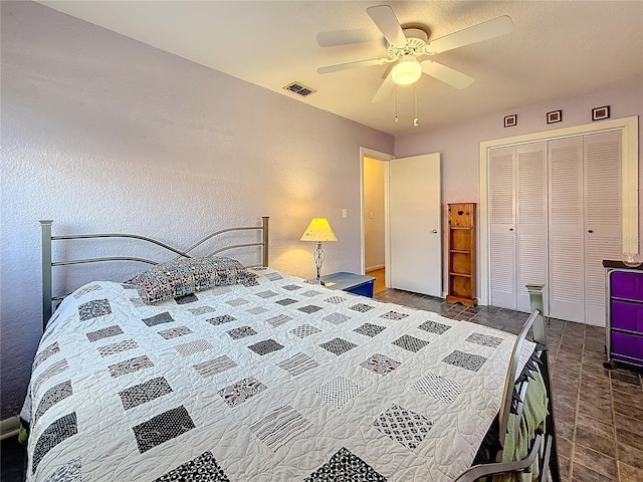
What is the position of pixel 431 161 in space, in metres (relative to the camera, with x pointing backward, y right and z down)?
(-4.17, 1.53, -1.11)

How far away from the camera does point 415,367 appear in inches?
41.4

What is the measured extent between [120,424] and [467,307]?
3.87 meters

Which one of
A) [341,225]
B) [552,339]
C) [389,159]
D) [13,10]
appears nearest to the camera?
[13,10]

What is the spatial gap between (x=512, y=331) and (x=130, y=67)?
13.2ft

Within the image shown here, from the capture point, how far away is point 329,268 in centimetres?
359

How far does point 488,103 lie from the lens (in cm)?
334

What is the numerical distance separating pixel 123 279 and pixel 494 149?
13.6 feet

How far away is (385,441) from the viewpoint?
71 centimetres

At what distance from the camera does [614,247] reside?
3006 millimetres

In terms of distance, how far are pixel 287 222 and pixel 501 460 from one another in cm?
268

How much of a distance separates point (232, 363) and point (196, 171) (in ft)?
5.99

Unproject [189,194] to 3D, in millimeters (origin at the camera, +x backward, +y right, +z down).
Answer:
(-2410, -1061, -375)

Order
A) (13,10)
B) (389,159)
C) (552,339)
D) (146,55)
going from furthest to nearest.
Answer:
(389,159) → (552,339) → (146,55) → (13,10)

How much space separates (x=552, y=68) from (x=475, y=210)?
1729mm

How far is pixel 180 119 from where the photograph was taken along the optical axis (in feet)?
7.65

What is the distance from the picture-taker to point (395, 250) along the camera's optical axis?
15.3ft

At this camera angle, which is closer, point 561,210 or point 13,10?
point 13,10

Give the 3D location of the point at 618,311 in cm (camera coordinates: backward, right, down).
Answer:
(-231, 229, 55)

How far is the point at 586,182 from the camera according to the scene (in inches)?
124

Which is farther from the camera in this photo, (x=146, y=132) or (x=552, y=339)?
(x=552, y=339)

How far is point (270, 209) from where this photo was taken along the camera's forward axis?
9.86 ft

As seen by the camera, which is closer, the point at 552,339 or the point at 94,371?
the point at 94,371
